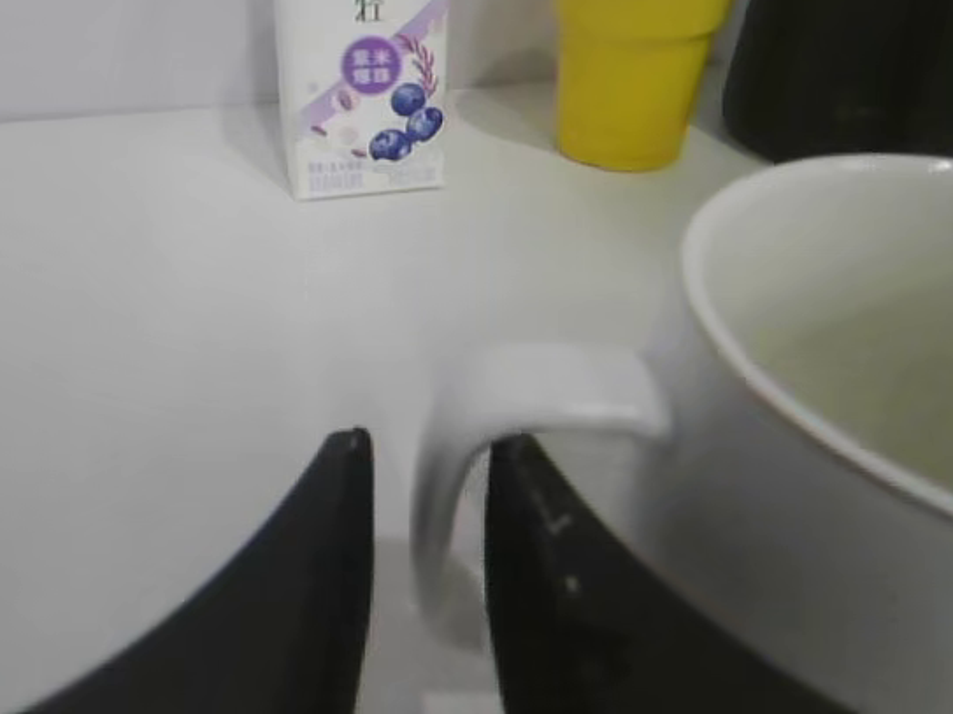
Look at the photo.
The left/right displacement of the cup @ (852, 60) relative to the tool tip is 148 millimetres right.
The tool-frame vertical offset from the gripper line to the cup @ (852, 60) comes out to 34 millimetres up.
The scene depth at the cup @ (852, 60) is 299 millimetres.
